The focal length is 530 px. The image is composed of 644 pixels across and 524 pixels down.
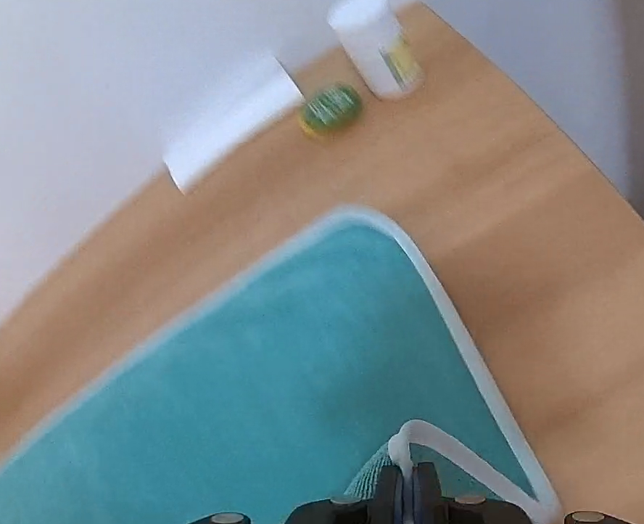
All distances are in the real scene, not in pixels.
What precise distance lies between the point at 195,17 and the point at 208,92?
6.9 centimetres

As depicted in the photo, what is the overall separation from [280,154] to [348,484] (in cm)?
23.8

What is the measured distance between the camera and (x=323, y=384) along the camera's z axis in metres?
0.27

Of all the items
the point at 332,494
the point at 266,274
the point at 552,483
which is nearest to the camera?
the point at 552,483

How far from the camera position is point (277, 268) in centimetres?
32.5

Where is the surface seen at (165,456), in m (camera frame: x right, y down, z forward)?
(-0.099, 0.114, 0.301)

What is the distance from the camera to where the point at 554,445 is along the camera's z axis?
0.20m

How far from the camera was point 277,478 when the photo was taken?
256 mm

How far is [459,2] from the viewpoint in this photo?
42.4 centimetres

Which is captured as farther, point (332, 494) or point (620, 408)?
point (332, 494)

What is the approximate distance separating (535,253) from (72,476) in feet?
1.12

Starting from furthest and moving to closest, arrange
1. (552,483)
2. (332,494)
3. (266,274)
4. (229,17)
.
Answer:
(229,17), (266,274), (332,494), (552,483)

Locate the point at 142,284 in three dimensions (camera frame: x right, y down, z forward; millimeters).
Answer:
(-138, 14, 392)

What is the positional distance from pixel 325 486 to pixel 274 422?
4.8 centimetres

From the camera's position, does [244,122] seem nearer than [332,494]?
No

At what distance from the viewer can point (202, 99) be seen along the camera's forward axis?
0.43 meters

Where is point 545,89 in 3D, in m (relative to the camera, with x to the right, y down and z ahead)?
(0.227, -0.191, 0.511)

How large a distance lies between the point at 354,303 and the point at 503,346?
0.280 ft

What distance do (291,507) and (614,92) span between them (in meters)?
0.56

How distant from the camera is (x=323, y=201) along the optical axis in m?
0.34

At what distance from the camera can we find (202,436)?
29.3 centimetres

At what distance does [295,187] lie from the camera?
0.35 meters

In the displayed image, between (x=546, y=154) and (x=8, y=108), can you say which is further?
(x=8, y=108)
